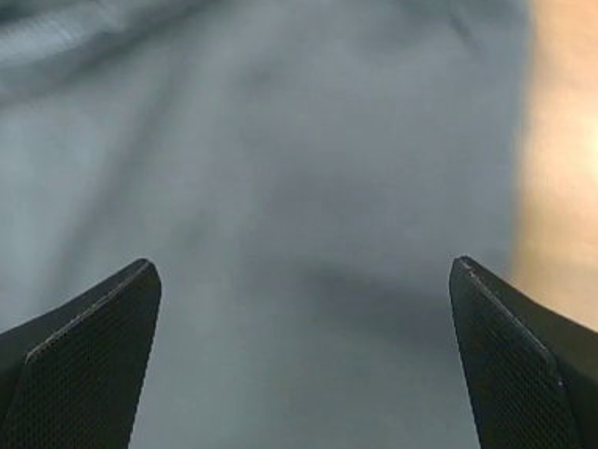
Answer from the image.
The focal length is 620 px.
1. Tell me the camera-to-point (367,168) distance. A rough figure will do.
0.20 metres.
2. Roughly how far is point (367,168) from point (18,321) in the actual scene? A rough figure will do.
0.15 metres.
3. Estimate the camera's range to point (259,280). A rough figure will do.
0.22 metres.
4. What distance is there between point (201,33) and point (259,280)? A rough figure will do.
0.09 metres.
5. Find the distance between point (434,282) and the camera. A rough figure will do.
0.20 metres.
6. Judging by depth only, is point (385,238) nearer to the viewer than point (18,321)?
Yes.
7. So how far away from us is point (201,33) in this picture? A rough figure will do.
0.21 metres.
